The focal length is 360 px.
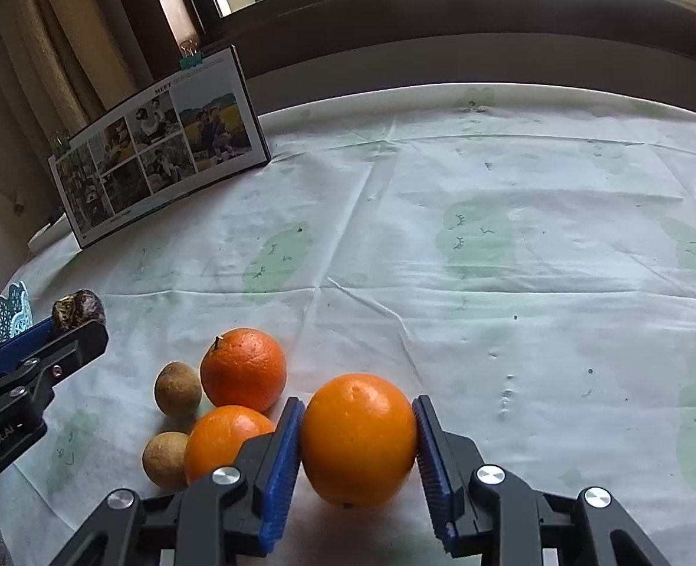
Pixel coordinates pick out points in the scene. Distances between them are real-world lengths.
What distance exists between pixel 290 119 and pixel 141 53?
62.5 cm

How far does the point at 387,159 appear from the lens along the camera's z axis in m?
0.29

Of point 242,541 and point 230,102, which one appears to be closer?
point 242,541

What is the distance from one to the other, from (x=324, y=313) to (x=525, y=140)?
229mm

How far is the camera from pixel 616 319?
132 mm

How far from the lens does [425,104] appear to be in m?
0.36

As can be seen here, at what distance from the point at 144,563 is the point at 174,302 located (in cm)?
20.1

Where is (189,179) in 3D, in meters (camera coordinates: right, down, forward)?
(-0.179, -0.119, 0.372)

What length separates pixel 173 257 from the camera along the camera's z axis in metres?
0.28

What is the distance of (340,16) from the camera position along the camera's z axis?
1.825 ft

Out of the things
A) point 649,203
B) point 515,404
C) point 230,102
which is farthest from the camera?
point 230,102

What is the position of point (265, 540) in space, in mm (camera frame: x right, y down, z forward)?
(-18, 53, 60)

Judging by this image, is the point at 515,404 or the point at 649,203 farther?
the point at 649,203

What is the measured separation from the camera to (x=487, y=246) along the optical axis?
0.19m

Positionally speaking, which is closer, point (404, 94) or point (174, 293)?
point (174, 293)

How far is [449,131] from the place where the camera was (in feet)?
1.00

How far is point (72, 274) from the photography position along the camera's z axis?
1.158ft

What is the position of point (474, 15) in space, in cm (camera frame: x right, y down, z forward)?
(21.8, -48.7, 49.0)

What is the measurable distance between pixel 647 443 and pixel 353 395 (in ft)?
0.37

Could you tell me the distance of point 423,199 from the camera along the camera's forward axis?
0.24 metres

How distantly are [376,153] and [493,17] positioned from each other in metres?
0.47

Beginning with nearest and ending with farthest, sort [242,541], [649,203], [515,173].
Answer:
1. [242,541]
2. [649,203]
3. [515,173]

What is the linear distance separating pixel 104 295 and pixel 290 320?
0.705 feet
